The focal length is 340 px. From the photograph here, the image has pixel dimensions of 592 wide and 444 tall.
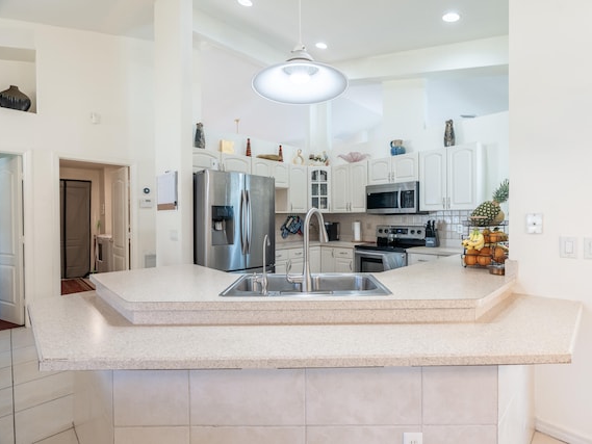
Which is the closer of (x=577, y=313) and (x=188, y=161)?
(x=577, y=313)

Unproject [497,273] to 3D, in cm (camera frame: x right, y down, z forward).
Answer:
(120, 31, 197)

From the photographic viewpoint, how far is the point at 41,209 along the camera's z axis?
397 centimetres

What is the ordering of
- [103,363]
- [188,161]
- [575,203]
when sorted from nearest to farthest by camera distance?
1. [103,363]
2. [575,203]
3. [188,161]

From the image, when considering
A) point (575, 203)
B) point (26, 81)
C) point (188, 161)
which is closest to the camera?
point (575, 203)

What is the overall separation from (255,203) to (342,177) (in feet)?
5.73

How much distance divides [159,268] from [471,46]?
432 cm

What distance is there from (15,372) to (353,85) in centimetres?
517

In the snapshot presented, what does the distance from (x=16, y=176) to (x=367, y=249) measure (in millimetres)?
4186

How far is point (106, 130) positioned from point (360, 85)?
370 cm

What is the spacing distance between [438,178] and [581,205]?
2.36m

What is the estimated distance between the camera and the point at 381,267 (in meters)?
4.23

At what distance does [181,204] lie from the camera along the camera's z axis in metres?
3.38

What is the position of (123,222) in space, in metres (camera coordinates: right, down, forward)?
(-2.25, 0.00, 4.51)

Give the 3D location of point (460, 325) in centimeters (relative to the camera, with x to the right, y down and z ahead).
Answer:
(67, 42, 135)

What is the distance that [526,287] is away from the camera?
187cm

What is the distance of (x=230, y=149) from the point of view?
432cm

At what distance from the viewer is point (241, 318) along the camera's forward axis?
56.3 inches

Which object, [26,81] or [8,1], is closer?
[8,1]

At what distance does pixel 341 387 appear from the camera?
1.24 metres

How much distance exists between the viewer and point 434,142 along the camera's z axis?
4346 millimetres

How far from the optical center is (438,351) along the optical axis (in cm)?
109

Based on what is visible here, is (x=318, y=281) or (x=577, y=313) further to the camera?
(x=318, y=281)
